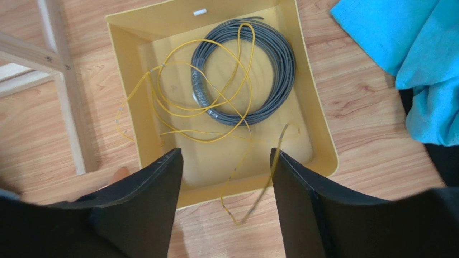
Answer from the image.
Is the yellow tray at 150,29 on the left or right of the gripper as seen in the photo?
left
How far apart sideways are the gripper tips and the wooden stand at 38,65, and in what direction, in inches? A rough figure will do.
left by 8 inches
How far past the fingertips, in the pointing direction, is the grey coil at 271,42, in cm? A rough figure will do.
~16 centimetres
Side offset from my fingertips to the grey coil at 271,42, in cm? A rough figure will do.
right by 5 centimetres
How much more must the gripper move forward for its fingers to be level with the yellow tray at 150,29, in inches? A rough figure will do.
~7 inches
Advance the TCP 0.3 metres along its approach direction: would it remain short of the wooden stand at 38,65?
no
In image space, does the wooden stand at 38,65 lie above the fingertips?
yes
